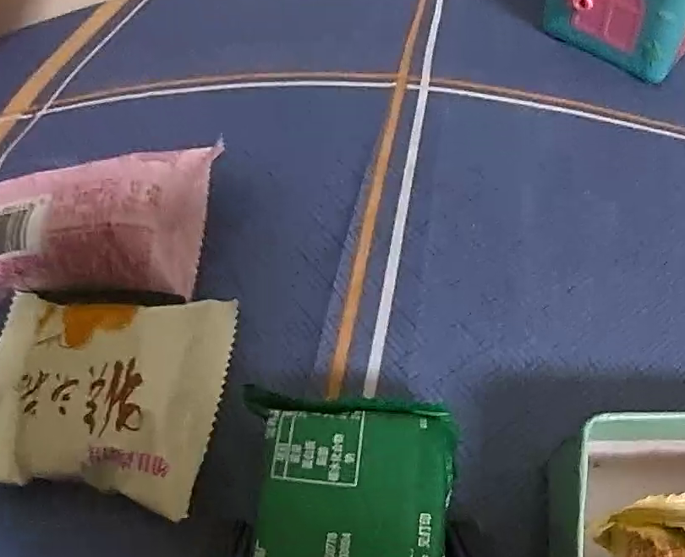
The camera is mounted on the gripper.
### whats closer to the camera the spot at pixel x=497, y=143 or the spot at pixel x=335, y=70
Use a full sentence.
Between the spot at pixel x=497, y=143 and the spot at pixel x=335, y=70, the lens is nearest to the spot at pixel x=497, y=143.

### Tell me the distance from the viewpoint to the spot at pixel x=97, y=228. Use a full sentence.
The spot at pixel x=97, y=228 lies at roughly 142 millimeters from the camera.

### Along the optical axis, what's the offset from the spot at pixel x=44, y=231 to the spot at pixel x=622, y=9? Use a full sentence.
The distance from the camera to the spot at pixel x=622, y=9 minus the distance to the spot at pixel x=44, y=231 comes out to 57 millimeters.

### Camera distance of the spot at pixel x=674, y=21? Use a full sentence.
From the viewpoint of this photo, the spot at pixel x=674, y=21 is 186 millimeters away.

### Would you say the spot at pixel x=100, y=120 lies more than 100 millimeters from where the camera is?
yes

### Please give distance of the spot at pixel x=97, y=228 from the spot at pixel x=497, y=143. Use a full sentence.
In the real scene, the spot at pixel x=97, y=228 and the spot at pixel x=497, y=143 are separated by 141 millimeters, point to point.

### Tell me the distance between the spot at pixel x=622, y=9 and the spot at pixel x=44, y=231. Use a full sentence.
distance from the spot at pixel x=622, y=9 to the spot at pixel x=44, y=231 is roughly 255 millimeters

